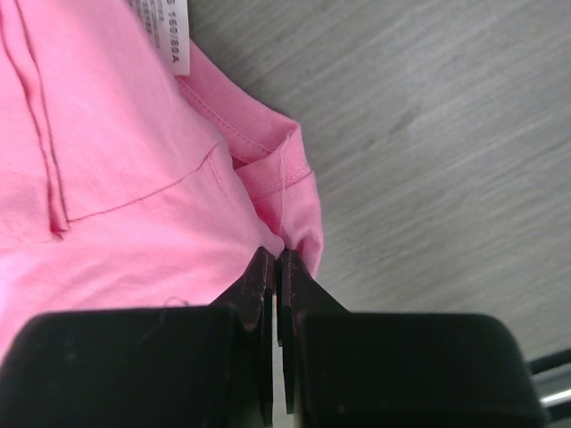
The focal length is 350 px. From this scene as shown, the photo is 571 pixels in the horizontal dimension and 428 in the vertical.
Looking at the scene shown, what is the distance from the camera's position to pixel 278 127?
148mm

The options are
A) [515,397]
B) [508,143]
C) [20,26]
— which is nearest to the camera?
[515,397]

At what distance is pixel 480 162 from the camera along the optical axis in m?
0.161

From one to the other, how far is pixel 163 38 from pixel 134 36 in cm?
1.1

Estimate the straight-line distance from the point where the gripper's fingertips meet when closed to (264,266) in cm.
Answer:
3.4

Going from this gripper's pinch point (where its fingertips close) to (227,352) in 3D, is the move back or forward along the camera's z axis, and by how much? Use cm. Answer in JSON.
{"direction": "back", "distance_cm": 11.2}

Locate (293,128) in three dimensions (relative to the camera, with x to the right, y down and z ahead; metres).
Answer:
(0.003, -0.036, 0.149)

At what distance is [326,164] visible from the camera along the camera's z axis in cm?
16.2

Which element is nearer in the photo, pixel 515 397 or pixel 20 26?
pixel 515 397

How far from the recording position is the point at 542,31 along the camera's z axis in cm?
13.6

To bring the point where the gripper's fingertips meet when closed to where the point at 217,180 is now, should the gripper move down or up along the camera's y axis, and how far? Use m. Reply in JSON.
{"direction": "up", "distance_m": 0.032}

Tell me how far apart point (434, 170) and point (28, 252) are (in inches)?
7.86

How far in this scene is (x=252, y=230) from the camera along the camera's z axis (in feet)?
0.482

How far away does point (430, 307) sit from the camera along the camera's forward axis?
20.2cm

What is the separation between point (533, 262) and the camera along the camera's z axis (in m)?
0.187

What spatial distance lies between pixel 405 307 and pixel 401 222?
57mm

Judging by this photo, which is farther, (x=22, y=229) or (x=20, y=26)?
(x=22, y=229)

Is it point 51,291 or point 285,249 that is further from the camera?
point 51,291

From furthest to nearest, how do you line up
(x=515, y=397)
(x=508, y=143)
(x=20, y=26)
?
1. (x=508, y=143)
2. (x=20, y=26)
3. (x=515, y=397)

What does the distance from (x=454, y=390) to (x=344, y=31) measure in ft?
0.451

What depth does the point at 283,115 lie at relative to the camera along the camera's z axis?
148 mm

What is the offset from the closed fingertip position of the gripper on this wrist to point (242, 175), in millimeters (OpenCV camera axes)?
(-17, -35, 3)

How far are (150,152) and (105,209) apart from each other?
3.8cm

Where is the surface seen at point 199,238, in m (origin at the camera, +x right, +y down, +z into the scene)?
(-0.039, 0.011, 0.155)

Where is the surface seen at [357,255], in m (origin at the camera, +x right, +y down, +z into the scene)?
(0.037, 0.022, 0.185)

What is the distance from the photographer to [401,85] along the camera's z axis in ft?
0.477

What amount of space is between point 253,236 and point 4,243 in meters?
0.123
